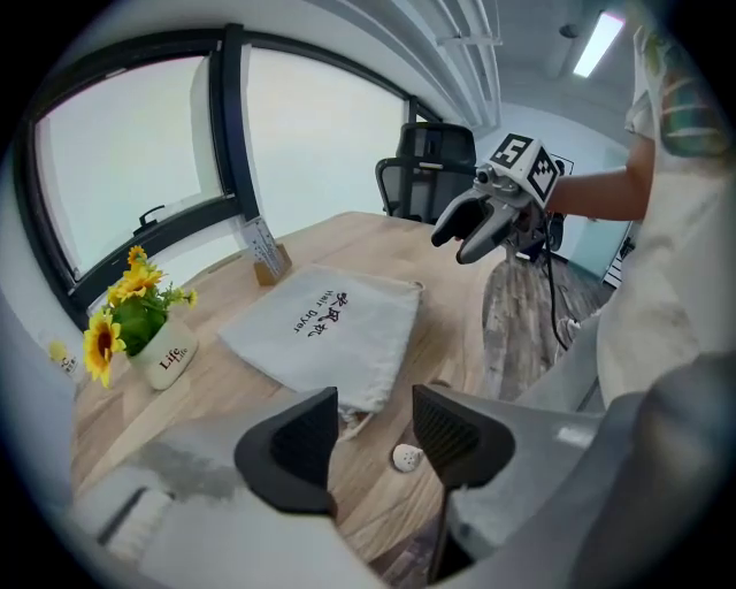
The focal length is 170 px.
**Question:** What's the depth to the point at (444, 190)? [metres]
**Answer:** Approx. 0.656 metres.

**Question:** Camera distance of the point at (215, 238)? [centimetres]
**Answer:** Approx. 63.6 centimetres.

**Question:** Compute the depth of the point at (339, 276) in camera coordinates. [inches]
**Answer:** Approx. 14.4 inches.

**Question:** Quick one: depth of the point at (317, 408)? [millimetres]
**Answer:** Approx. 70 millimetres.

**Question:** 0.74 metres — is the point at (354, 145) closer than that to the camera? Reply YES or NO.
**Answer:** NO.

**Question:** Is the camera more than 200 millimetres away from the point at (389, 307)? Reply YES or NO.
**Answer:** YES.

